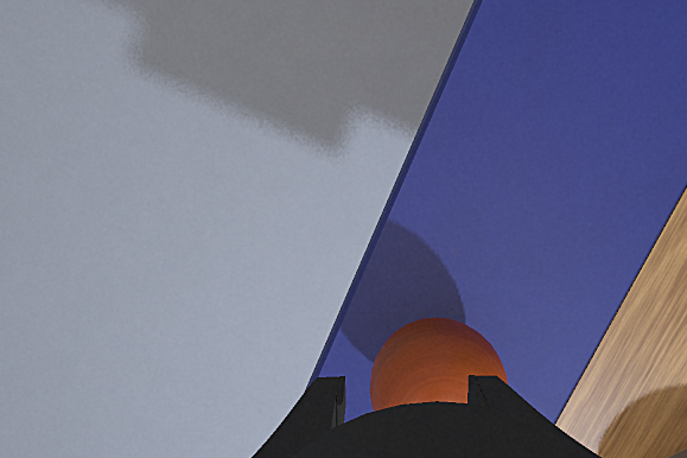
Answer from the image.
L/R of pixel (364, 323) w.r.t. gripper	left
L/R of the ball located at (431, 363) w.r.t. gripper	right
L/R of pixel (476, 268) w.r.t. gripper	right
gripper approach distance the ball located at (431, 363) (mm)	39
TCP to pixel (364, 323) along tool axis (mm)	89
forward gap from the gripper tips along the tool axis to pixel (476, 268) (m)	0.087
